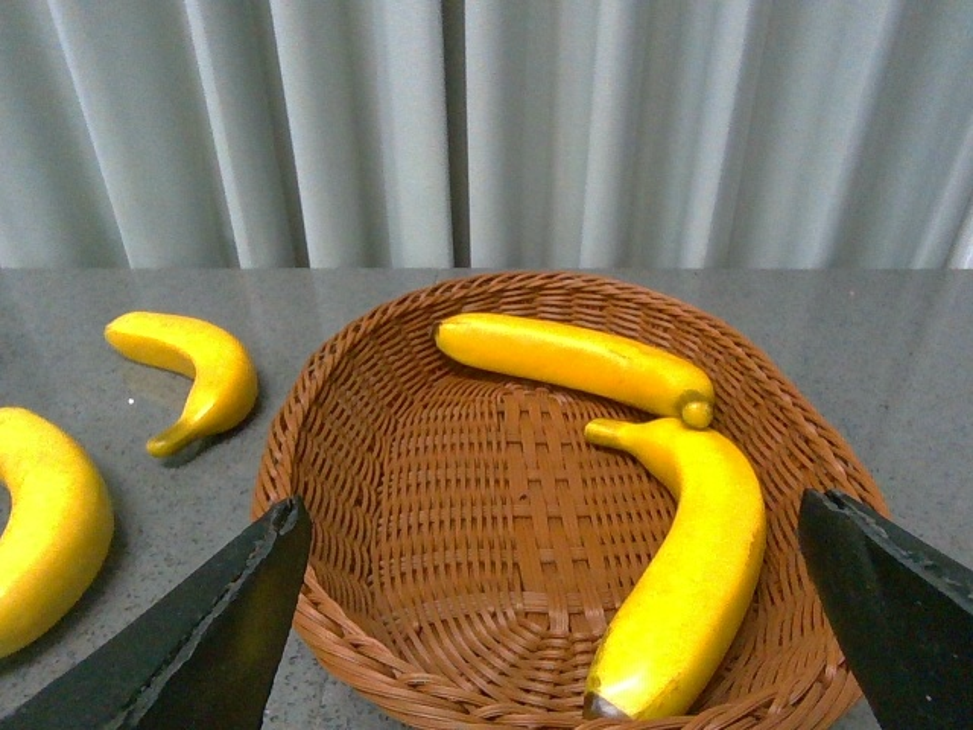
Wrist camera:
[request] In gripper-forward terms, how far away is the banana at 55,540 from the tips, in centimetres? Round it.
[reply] 11 centimetres.
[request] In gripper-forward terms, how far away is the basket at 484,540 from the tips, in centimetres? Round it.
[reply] 14 centimetres.
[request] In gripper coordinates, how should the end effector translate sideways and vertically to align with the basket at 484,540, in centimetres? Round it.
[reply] Left by 1 centimetre and down by 15 centimetres.
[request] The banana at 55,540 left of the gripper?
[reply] Yes.
